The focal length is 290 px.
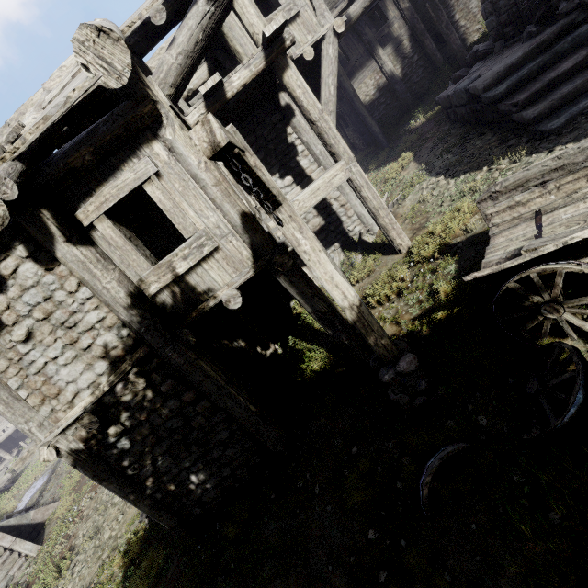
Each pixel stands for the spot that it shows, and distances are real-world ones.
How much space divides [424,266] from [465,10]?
53.7ft

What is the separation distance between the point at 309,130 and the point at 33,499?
2220cm

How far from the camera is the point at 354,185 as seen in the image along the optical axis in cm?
692

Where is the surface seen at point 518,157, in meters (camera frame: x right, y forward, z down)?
(5.09, 6.66, -3.09)

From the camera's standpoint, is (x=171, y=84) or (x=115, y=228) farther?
(x=171, y=84)

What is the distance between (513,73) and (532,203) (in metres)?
5.77

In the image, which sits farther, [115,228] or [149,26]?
[149,26]

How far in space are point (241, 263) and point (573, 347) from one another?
4266mm

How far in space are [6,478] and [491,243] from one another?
31514 mm

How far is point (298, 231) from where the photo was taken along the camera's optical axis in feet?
11.2

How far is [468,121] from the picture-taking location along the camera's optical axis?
9805mm

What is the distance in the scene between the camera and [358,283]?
8.13 meters

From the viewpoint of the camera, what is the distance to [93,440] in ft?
16.8

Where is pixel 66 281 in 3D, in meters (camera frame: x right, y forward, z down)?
(-3.40, 4.39, -0.19)

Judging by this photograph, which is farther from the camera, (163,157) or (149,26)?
(149,26)

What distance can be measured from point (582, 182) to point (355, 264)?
551 cm

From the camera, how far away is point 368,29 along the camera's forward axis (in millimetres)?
14250

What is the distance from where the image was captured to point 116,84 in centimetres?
335

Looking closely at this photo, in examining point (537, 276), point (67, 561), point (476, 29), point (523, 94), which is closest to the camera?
point (537, 276)

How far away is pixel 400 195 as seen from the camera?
9.77 m

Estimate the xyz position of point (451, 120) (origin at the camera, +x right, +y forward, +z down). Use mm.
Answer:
(5849, 10914, -6429)

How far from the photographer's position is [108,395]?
4930mm

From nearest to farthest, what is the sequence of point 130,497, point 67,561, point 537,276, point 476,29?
point 537,276, point 130,497, point 67,561, point 476,29
